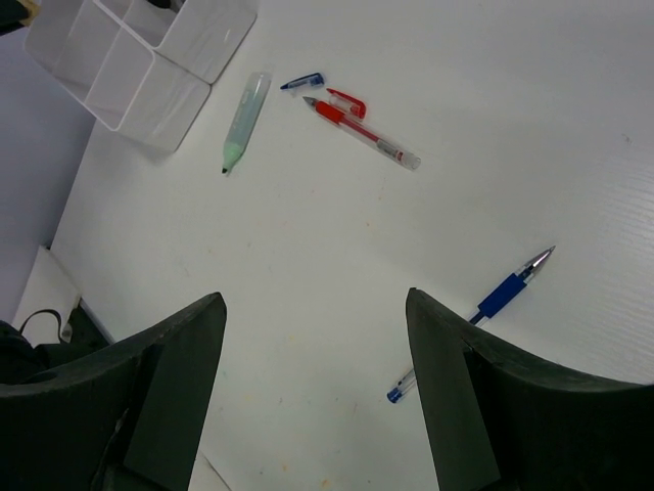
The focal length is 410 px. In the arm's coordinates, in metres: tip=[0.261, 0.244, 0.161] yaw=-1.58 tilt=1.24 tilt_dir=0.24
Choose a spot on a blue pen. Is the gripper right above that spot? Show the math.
Blue pen: pixel (516, 281)
Spot straight below the gripper: (448, 327)
Error right in the image: about 0.045 m
Error up in the image: about 0.022 m
Image right, in the arm's axes = (cos(yaw), sin(yaw)) = (cos(-1.58), sin(-1.58)) = (-0.009, -1.000)
Image up, in the arm's axes = (-sin(yaw), cos(yaw)) = (1.000, -0.009)
Move = error right * image right + error up * image up = 0.045 * (-0.009, -1.000) + 0.022 * (1.000, -0.009) = (0.022, -0.045) m
Target = tip + move = (0.261, 0.244) + (0.022, -0.045) = (0.283, 0.199) m
Length of the move = sqrt(0.022^2 + (-0.045)^2) = 0.050 m
Lined up (within 0.02 m)? 0.050 >= 0.02, so no
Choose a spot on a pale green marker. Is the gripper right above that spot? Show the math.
Pale green marker: pixel (258, 86)
Spot straight below the gripper: (448, 327)
Error right in the image: about -0.155 m
Error up in the image: about 0.237 m
Image right, in the arm's axes = (cos(yaw), sin(yaw)) = (cos(-1.58), sin(-1.58)) = (-0.009, -1.000)
Image up, in the arm's axes = (-sin(yaw), cos(yaw)) = (1.000, -0.009)
Move = error right * image right + error up * image up = -0.155 * (-0.009, -1.000) + 0.237 * (1.000, -0.009) = (0.238, 0.153) m
Target = tip + move = (0.261, 0.244) + (0.238, 0.153) = (0.499, 0.397) m
Length of the move = sqrt(0.238^2 + 0.153^2) = 0.283 m
Lined up (within 0.02 m)? 0.283 >= 0.02, so no
